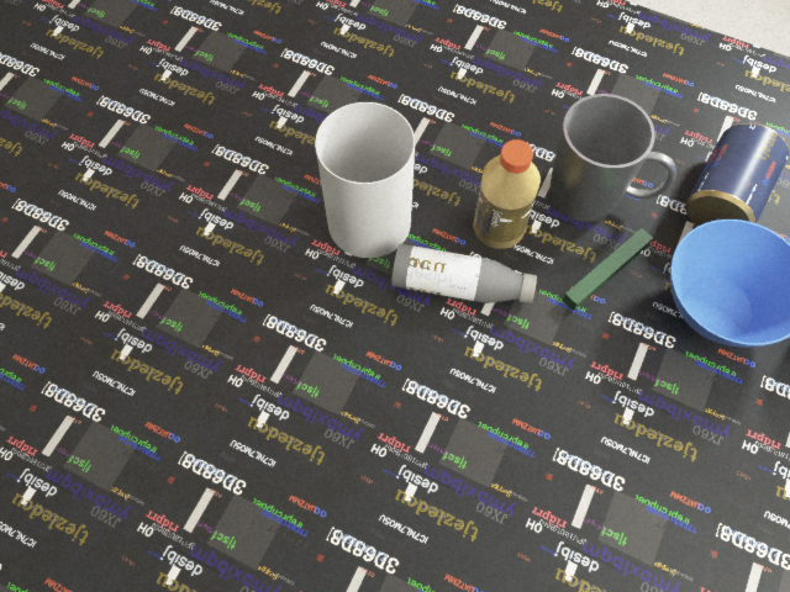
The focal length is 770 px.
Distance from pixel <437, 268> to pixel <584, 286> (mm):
158 mm
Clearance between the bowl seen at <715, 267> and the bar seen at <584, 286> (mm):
44 mm
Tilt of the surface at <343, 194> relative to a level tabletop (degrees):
90 degrees
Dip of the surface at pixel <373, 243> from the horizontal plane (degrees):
90 degrees
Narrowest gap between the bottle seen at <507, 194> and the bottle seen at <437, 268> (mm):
31 mm
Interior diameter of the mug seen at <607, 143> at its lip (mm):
85 mm
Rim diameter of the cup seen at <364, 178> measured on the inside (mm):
92 mm
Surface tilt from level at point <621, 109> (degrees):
89 degrees
